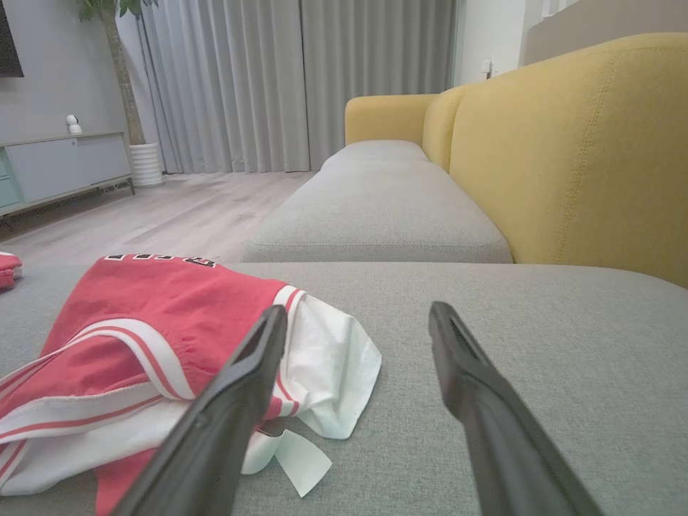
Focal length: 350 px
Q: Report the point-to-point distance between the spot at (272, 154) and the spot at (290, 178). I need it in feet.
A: 1.7 ft.
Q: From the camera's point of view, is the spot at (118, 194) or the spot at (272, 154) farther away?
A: The spot at (272, 154).
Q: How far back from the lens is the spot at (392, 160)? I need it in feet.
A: 5.1 ft.
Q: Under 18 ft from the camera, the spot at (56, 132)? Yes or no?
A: Yes.
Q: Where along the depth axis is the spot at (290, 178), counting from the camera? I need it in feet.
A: 11.7 ft.
